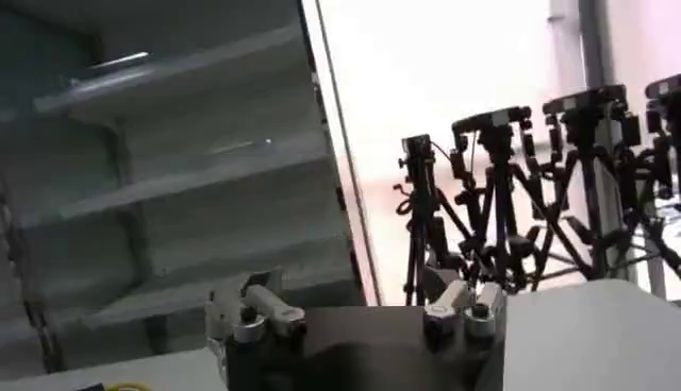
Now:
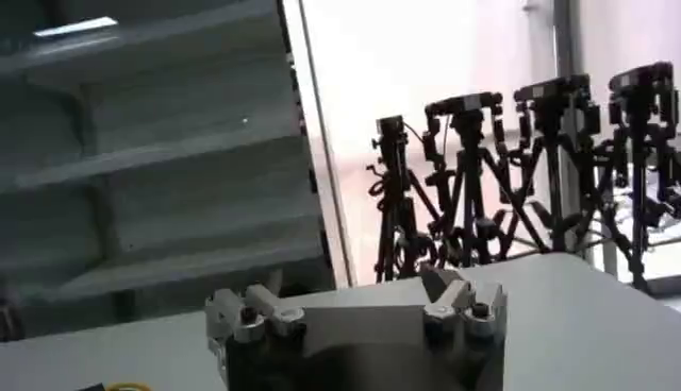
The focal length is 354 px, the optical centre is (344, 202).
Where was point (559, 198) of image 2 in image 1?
[598, 213]
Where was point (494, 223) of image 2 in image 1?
[528, 241]
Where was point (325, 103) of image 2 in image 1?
[349, 124]
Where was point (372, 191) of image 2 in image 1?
[400, 211]
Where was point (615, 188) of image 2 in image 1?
[658, 200]
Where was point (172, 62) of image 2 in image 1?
[202, 91]
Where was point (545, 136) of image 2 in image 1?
[579, 149]
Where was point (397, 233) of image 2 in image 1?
[427, 253]
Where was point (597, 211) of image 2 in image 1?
[640, 226]
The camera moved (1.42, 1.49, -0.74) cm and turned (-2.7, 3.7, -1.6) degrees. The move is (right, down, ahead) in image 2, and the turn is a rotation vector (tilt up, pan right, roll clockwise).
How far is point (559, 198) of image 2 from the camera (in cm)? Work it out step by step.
Match in image 1: (598, 213)
Lens distortion: small
With the camera's turn undone = (598, 213) rotated by (2.7, -3.7, 1.6) degrees = (565, 203)
Disparity in x = 565 - 559 = 6 px, too small to triangulate
Depth ~ 112.9 cm
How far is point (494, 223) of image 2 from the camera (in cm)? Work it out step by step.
Match in image 1: (528, 241)
Lens distortion: small
With the camera's turn undone = (528, 241) rotated by (2.7, -3.7, 1.6) degrees = (498, 228)
Disparity in y = 228 - 223 = 5 px, too small to triangulate
Depth ~ 121.2 cm
